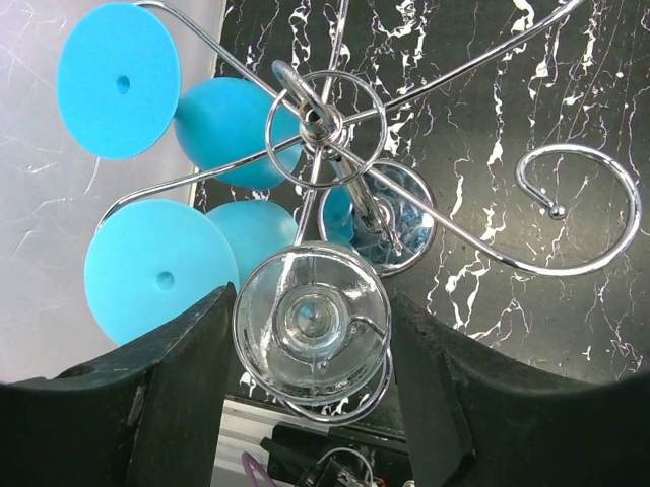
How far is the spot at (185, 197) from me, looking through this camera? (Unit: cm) around 55.7 centimeters
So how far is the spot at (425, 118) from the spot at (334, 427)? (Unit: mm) around 397 millimeters
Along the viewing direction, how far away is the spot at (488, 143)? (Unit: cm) around 46.8 centimeters
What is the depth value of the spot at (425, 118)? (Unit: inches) around 19.2 inches
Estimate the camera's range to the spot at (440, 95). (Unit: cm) around 48.4 centimeters
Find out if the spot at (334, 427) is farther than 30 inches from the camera no
